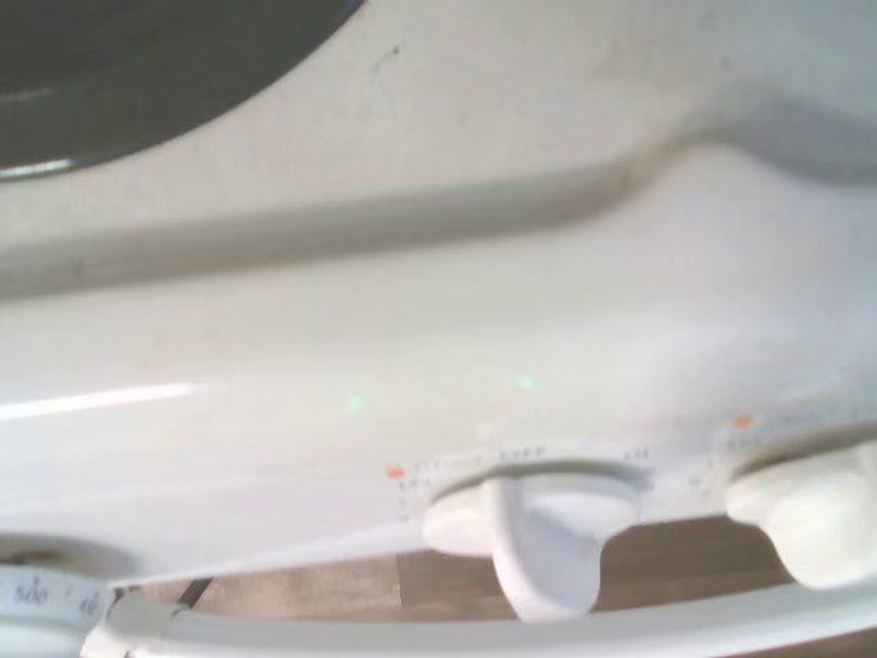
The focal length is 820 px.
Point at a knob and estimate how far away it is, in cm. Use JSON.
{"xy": [543, 527], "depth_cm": 17.4}
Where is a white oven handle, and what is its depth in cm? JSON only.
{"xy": [787, 616], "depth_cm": 27.8}
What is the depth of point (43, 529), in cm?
17.8
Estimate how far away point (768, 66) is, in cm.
14.4
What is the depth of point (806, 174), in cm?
13.4
